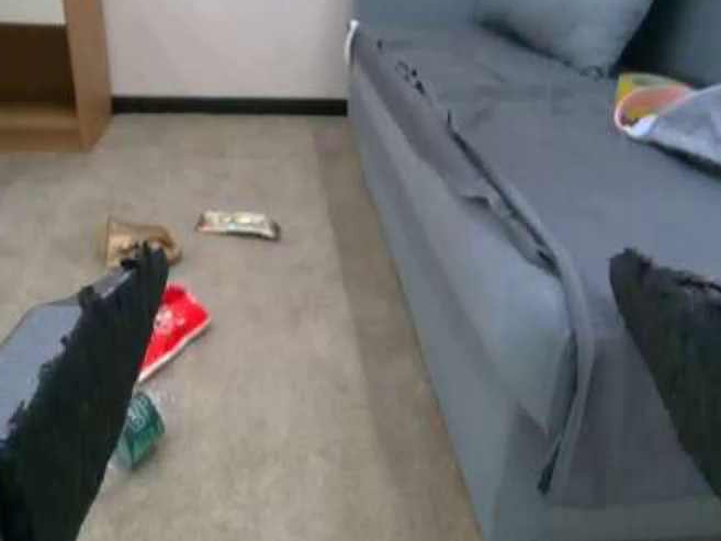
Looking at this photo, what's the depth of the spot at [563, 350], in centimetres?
It's roughly 50.3 centimetres from the lens.

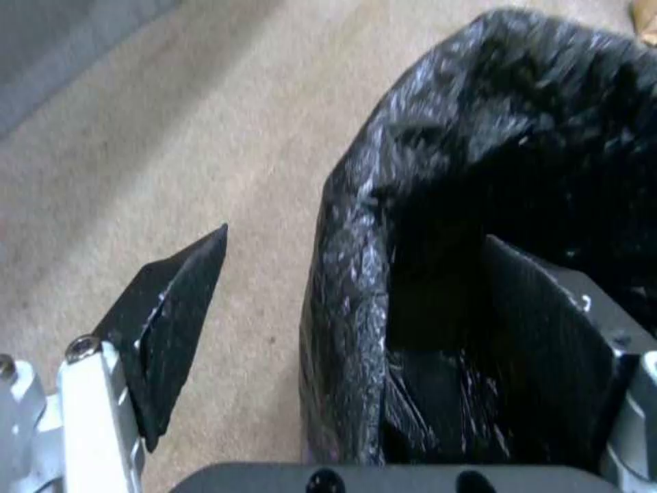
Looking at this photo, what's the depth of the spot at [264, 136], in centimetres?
It's roughly 45.2 centimetres from the lens.

